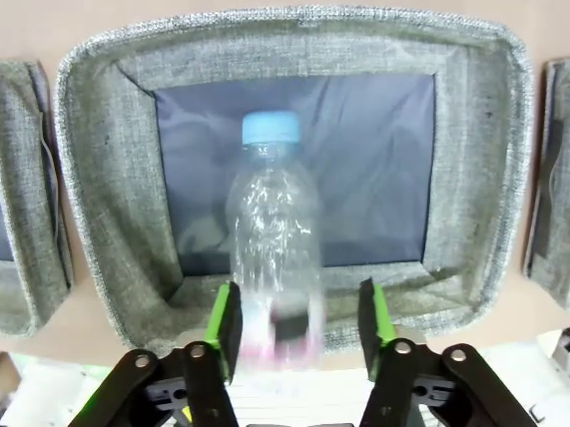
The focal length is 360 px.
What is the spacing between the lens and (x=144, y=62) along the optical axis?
0.226 meters

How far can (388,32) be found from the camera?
0.693 feet

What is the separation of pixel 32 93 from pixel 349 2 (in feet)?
0.834

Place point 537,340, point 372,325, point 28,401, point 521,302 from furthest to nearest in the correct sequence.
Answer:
point 537,340
point 28,401
point 521,302
point 372,325

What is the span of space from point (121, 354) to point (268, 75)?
0.311 metres

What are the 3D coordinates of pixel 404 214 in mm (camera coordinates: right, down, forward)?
(99, 1, 287)

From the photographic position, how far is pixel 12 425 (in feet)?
1.144

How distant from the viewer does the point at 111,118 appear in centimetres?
23.2

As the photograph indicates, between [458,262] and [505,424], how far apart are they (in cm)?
23.3

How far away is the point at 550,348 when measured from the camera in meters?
0.546

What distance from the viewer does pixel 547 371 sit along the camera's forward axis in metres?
0.445

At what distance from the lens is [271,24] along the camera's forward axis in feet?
0.602

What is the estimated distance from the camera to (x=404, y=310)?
0.267 meters

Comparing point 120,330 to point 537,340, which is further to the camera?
point 537,340

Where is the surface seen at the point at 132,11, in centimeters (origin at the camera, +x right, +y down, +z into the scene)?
(-11.6, -15.4, 22.8)

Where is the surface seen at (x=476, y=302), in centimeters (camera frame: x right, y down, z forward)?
(15.2, 7.1, 25.3)

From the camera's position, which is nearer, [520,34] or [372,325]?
[372,325]

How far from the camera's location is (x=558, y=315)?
0.349m

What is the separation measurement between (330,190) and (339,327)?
0.105 meters

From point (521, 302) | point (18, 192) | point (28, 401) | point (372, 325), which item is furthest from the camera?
point (28, 401)

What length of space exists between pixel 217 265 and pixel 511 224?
0.757ft

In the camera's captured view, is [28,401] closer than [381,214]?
No

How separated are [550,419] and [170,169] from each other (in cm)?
59.5
